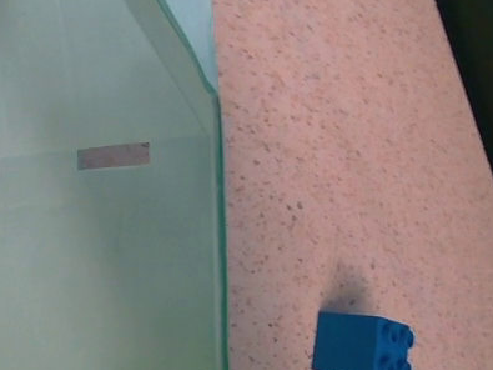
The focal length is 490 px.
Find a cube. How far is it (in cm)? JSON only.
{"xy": [362, 349], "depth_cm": 24.3}
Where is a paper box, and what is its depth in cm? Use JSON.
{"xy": [44, 291], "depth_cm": 14.3}
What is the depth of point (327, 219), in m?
0.283
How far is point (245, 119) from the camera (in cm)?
24.4
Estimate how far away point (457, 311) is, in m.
0.386
